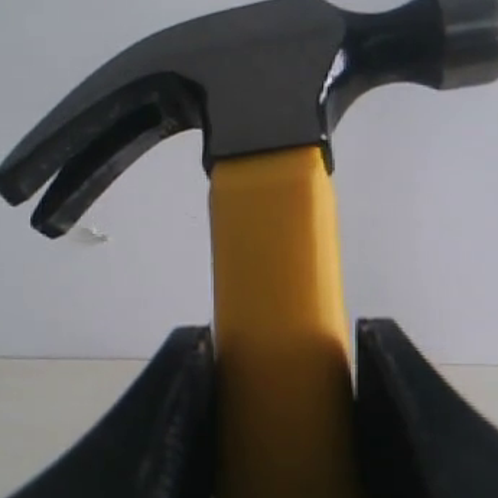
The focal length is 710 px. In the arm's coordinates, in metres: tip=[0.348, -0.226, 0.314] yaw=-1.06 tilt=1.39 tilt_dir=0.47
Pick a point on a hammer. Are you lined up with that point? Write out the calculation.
Hammer: at (266, 246)
Spot straight below the gripper: (284, 373)
Gap right in the image ≈ -0.008 m
Gap up in the image ≈ 0.001 m
Image right, in the arm's axes = (cos(yaw), sin(yaw)) = (cos(-1.06), sin(-1.06)) = (0.489, -0.872)
Image up, in the arm's axes = (-sin(yaw), cos(yaw)) = (0.872, 0.489)
Move = gap right * image right + gap up * image up = -0.008 * (0.489, -0.872) + 0.001 * (0.872, 0.489) = (-0.003, 0.007) m
Goal = tip + move = (0.348, -0.226) + (-0.003, 0.007) = (0.345, -0.219) m
Distance to move = sqrt((-0.003)^2 + 0.007^2) = 0.008 m
Lined up (within 0.02 m)? 0.008 < 0.02, so yes
